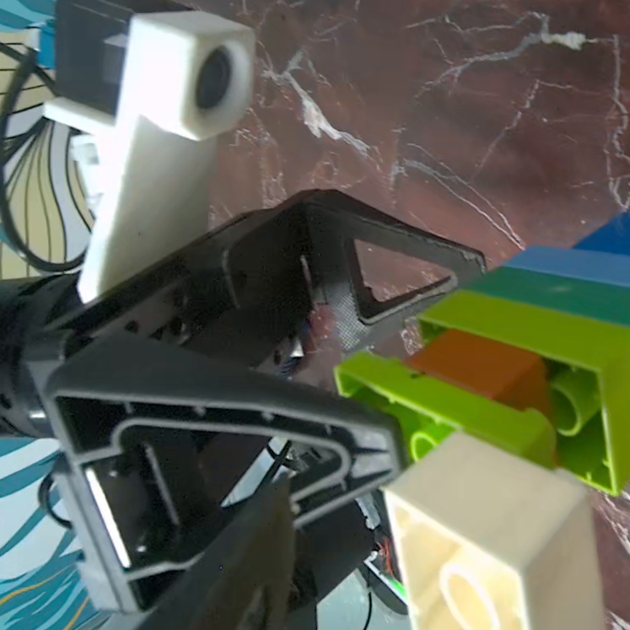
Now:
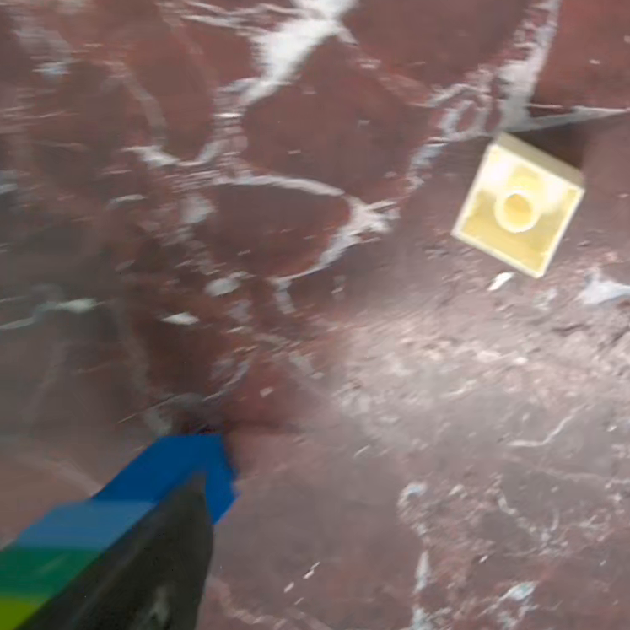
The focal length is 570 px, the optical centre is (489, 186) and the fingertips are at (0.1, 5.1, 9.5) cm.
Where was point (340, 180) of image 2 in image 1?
out of view
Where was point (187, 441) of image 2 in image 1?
out of view
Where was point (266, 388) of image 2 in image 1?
out of view
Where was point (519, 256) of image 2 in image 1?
out of view
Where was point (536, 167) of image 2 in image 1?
out of view
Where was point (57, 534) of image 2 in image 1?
[554, 266]
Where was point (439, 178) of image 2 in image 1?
out of view
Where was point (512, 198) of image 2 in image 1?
out of view
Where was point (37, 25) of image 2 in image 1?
out of view
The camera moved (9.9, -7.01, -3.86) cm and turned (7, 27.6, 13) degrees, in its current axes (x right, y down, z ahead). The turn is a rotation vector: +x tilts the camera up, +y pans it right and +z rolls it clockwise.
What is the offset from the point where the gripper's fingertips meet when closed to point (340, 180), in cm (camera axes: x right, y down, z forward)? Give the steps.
Match in image 1: out of view, so can't triangulate
Depth ≈ 21.6 cm
Right of the camera = (x − centre x) × depth ÷ focal length = (340 − 489) × 21.6 ÷ 570 = -5.6 cm
Down from the camera = (y − centre y) × depth ÷ focal length = (180 − 186) × 21.6 ÷ 570 = -0.2 cm
Offset = (right, down, depth) − fingertips = (-5.6, -0.2, 21.6) − (0.1, 5.1, 9.5) = (-5.7, -5.3, 12.1) cm
Would closing now pinch that exact spot? no
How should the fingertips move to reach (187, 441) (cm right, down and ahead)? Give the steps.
Match in image 1: out of view, so can't triangulate
Depth ≈ 25.5 cm
Right of the camera ≈ -13.5 cm
Down from the camera ≈ 10.7 cm
Offset = (right, down, depth) − fingertips = (-13.5, 10.7, 25.5) − (0.1, 5.1, 9.5) = (-13.6, 5.6, 16.0) cm
Would closing now pinch that exact spot? no
